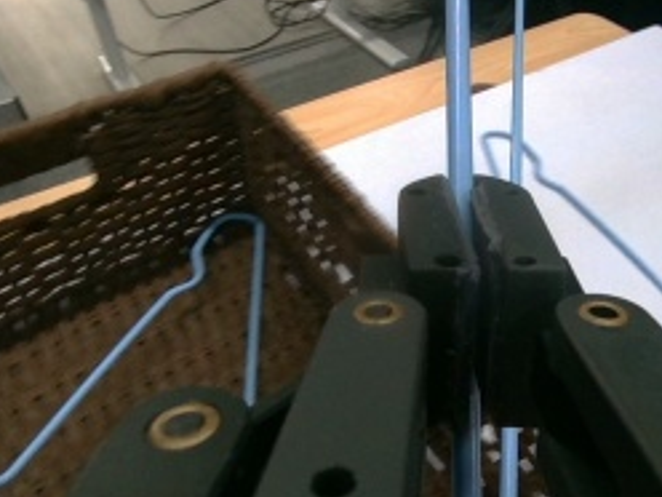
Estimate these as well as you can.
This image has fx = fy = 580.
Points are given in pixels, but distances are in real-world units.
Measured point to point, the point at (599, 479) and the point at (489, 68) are 59.6 centimeters apart.
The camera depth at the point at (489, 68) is 60.6 centimeters.
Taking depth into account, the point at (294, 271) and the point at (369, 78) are 152.9 centimeters apart.
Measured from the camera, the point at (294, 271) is 37.9 centimeters away.
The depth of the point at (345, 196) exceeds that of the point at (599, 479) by 21.1 centimeters.
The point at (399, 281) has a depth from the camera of 9.4 centimeters.
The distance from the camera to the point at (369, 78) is 180.3 centimeters.
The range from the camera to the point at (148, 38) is 198.4 centimeters.
